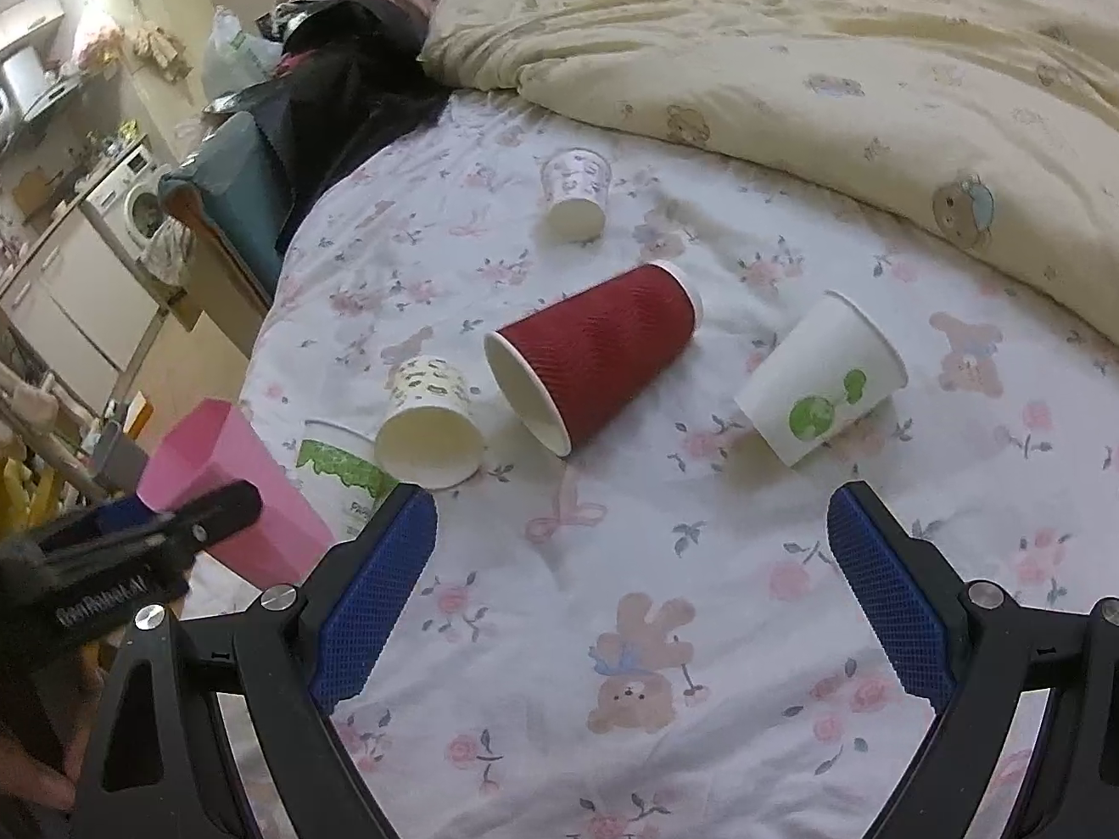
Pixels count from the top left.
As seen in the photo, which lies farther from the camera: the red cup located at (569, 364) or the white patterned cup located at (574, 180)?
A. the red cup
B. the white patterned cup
B. the white patterned cup

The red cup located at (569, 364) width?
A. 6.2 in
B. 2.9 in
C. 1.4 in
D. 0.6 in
B. 2.9 in

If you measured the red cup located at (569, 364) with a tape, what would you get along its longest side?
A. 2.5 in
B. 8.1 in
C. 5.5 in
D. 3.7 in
C. 5.5 in

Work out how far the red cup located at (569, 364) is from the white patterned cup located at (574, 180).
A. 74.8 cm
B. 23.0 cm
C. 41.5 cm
B. 23.0 cm

